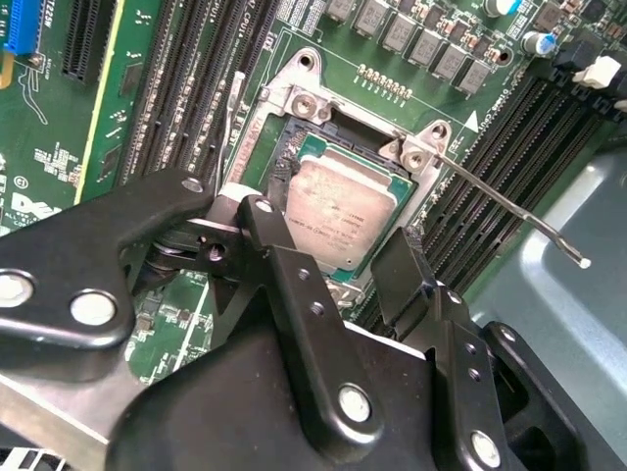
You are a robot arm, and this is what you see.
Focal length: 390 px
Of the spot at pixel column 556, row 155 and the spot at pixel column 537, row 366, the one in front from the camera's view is the spot at pixel column 537, row 366.
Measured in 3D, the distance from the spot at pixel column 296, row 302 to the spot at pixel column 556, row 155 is 5.2 in.
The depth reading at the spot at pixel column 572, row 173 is 6.3 in.
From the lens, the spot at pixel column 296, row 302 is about 3.1 in away.
